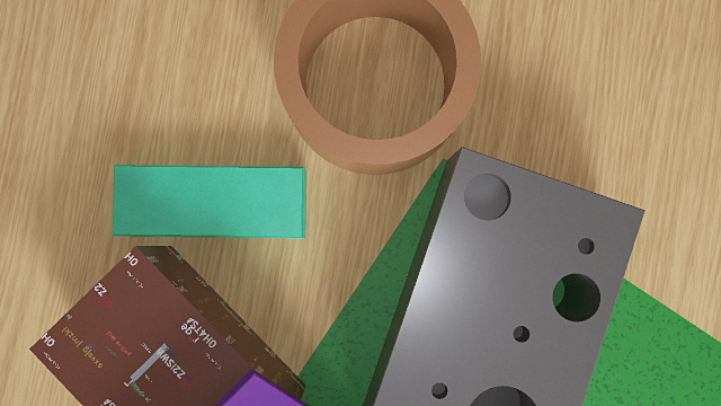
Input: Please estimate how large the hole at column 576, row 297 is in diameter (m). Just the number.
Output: 0.022
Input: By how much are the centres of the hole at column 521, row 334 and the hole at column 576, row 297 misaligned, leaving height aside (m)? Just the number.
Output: 0.030
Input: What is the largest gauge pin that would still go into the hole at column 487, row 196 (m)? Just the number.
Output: 0.022
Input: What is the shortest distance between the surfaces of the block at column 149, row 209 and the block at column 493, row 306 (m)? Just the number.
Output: 0.058
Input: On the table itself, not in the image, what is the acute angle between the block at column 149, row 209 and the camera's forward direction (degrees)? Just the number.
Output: 90
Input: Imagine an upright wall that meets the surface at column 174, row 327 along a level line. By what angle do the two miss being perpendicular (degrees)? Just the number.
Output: 0
